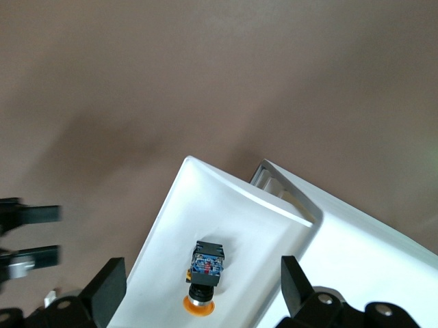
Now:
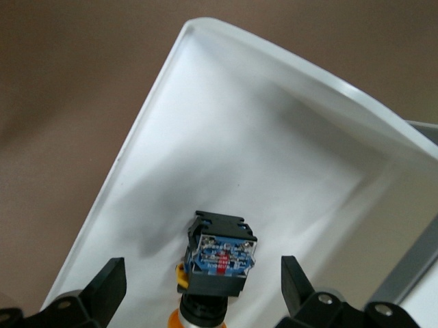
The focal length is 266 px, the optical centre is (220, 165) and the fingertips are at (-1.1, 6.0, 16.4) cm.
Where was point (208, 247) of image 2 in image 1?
[199, 259]
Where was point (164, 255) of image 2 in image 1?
[183, 263]
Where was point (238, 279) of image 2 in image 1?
[215, 277]
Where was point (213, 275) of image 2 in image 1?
[203, 273]
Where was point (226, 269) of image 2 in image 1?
[209, 271]
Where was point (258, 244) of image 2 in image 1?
[228, 259]
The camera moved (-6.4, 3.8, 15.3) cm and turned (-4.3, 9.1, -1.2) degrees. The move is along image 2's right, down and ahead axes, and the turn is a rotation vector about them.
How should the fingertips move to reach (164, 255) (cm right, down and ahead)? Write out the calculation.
Match in image 1: (183, 263)
Lens distortion: small
Corrected for the turn = (183, 263) rotated by (4.3, -9.1, 1.2) degrees = (138, 243)
Disparity in x = 138 − 164 = -26 px
Pixels from centre = 138 − 220 = -82 px
Depth = (focal length × move right − pixels from centre × move ahead) / disparity = (266 × (-6.4) − (-82) × 15.3) / (-26) = (-1702.4 − (-1254.6)) / (-26) = -447.8 / (-26) = 17.2 cm
Right of the camera = (x − centre x) × depth / focal length = (164 − 220) × 17.2 / 266 = -3.6 cm
Down from the camera = (y − centre y) × depth / focal length = (255 − 165) × 17.2 / 266 = 5.8 cm
From the fingertips = (right, down, depth) − fingertips = (-3.6, 5.8, 17.2) − (-1.1, 6.0, 16.4) = (-2.5, -0.2, 0.8) cm
Between the fingers? maybe
